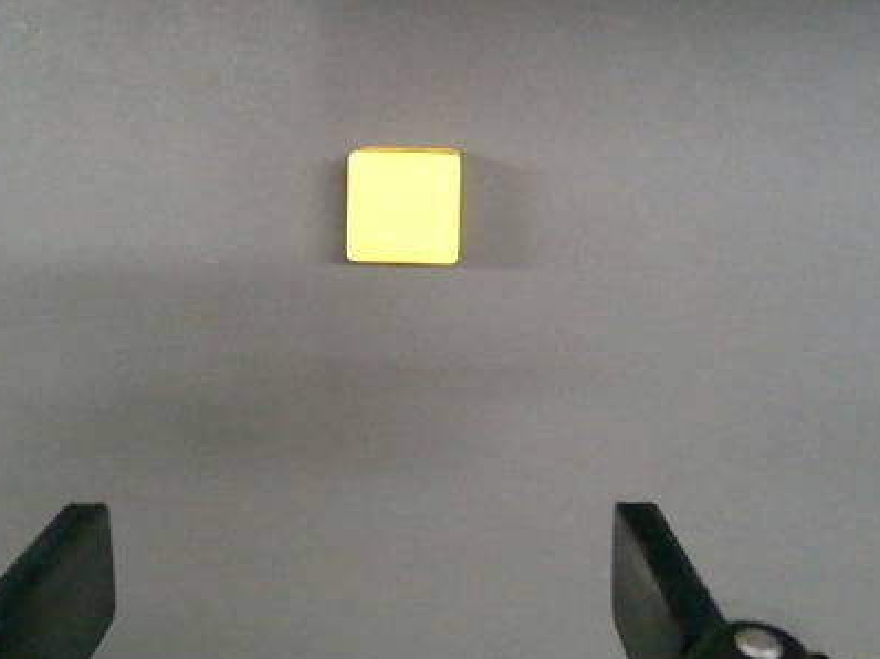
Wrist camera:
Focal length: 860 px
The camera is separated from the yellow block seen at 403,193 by 381 millimeters.
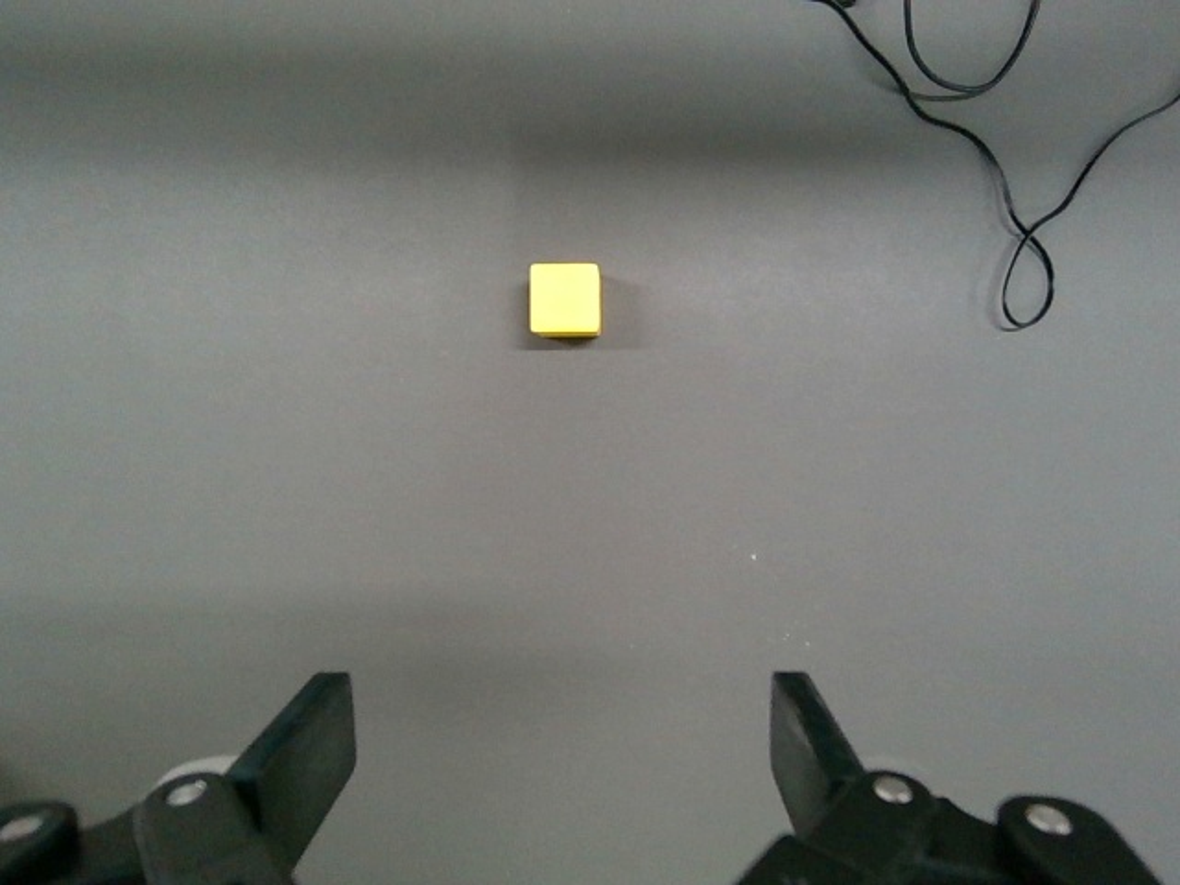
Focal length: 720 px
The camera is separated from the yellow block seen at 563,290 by 520 millimeters.
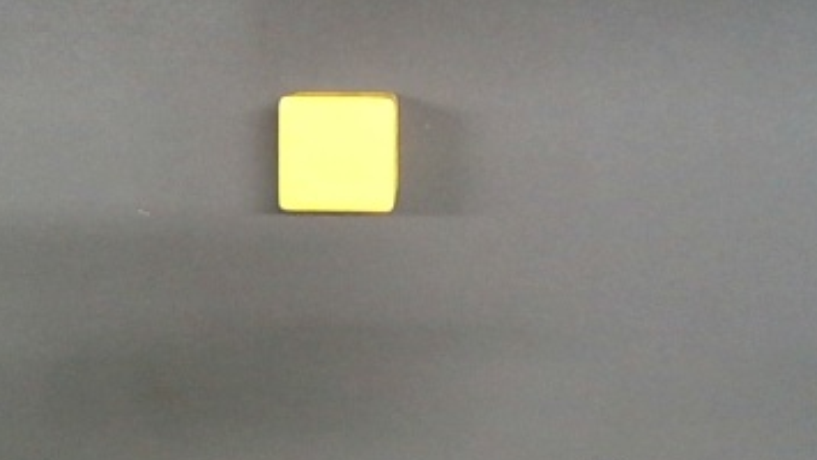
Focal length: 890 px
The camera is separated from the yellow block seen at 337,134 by 383 millimeters.
